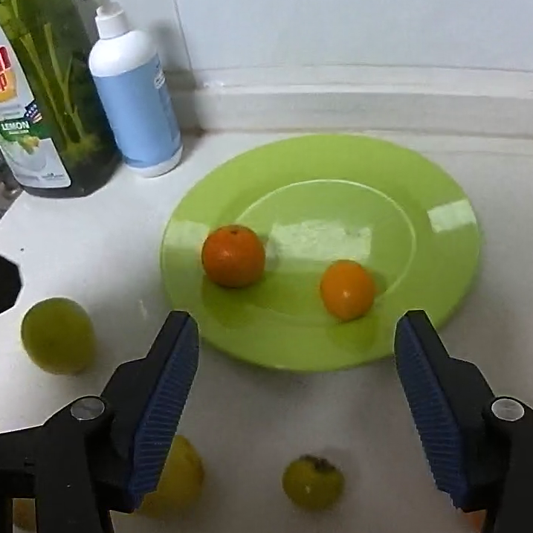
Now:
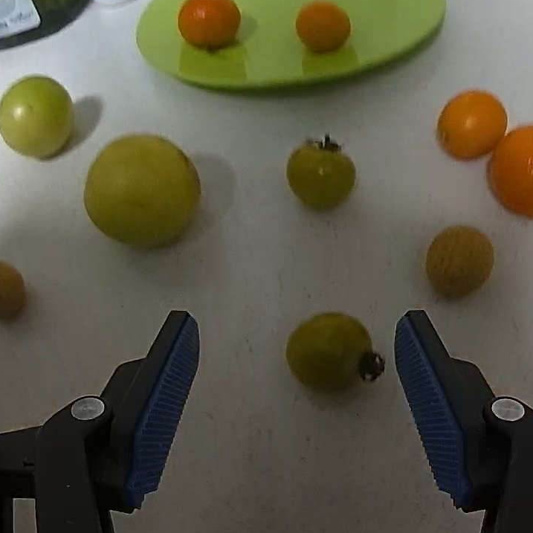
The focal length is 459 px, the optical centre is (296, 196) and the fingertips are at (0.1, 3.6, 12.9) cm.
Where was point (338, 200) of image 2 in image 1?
[325, 507]
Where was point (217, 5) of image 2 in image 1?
[241, 246]
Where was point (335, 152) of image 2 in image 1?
[328, 472]
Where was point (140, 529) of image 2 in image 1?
out of view
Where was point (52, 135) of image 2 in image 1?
[72, 363]
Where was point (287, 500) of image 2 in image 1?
out of view
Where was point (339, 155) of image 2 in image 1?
[331, 475]
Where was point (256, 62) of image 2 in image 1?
[278, 324]
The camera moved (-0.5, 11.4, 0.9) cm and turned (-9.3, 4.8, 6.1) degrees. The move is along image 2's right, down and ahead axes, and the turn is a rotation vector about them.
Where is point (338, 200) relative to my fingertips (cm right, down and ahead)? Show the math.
In image 1: (325, 507)
Lens distortion: too large to triangulate
Depth: about 19.6 cm
Right of the camera = (x - centre x) * depth / focal length = (338 - 296) * 19.6 / 459 = 1.8 cm
Down from the camera = (y - centre y) * depth / focal length = (200 - 196) * 19.6 / 459 = 0.2 cm
Offset = (right, down, depth) - fingertips = (1.8, 0.2, 19.6) - (0.1, 3.6, 12.9) = (1.7, -3.4, 6.7) cm
Would closing now pinch that exact spot? no
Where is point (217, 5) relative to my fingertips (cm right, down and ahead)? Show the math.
In image 1: (241, 246)
Lens distortion: too large to triangulate
Depth: about 27.3 cm
Right of the camera: about -5.1 cm
Down from the camera: about -12.2 cm
Offset = (right, down, depth) - fingertips = (-5.1, -12.2, 27.3) - (0.1, 3.6, 12.9) = (-5.2, -15.8, 14.4) cm
Would closing now pinch that exact spot? no
